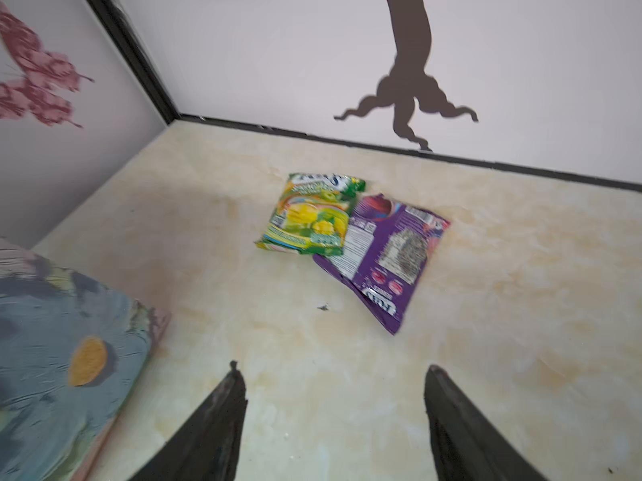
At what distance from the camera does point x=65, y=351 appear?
It's 9.2 inches away.
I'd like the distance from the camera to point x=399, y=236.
I'd say 13.6 inches.
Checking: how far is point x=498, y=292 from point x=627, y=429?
Close to 5.5 inches.
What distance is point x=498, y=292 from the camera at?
Estimated at 12.4 inches.
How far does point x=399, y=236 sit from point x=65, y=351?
roughly 13.5 inches
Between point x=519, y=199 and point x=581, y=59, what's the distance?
Roughly 6.9 inches in a straight line.
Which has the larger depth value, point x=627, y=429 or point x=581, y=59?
Looks like point x=581, y=59.
